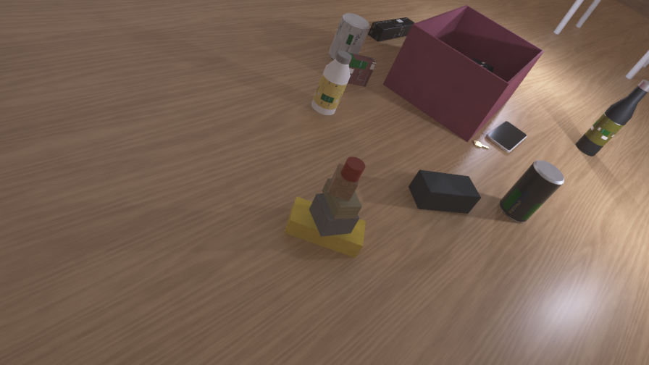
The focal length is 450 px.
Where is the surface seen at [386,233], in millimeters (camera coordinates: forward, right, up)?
(764, 106, -87)

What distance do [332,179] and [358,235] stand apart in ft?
0.349

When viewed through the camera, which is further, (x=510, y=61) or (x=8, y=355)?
(x=510, y=61)

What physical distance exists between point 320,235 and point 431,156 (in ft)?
1.356

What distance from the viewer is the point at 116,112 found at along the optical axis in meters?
0.750

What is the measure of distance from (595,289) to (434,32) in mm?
742

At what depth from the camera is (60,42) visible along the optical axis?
2.729 feet

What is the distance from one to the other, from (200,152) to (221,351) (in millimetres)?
347

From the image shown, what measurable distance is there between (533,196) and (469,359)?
1.246 feet

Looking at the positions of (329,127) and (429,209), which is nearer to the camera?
(429,209)

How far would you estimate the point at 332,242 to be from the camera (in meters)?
0.685

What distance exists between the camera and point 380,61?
124.5 centimetres

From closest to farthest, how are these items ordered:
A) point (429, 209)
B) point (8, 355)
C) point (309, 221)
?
1. point (8, 355)
2. point (309, 221)
3. point (429, 209)

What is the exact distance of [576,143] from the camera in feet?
4.240

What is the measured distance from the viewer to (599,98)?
1669 millimetres

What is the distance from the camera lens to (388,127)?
101.3 cm

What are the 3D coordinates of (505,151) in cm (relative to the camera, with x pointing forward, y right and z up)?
(111.8, 45.3, 7.7)

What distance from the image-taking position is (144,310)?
1.740ft

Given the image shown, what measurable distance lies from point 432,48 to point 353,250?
584 mm

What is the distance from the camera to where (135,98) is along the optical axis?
2.596ft

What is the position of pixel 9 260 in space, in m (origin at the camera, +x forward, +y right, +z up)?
(0.519, -0.366, -0.091)

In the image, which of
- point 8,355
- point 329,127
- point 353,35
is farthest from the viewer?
point 353,35
